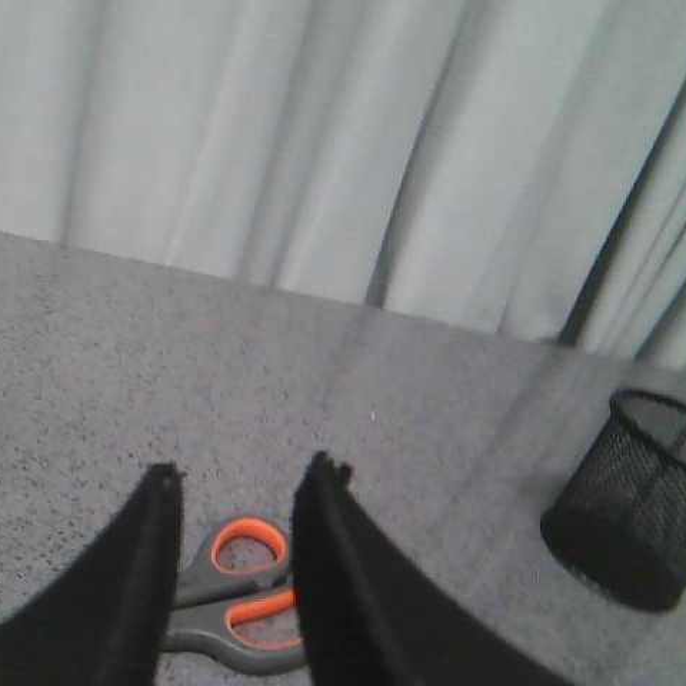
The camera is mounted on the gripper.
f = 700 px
The end effector points straight at the scissors after shifting 0.8 centimeters left and 15.0 centimeters down.
Along the gripper's pointing direction, the scissors lies ahead of the fingertips by 14.6 centimeters.
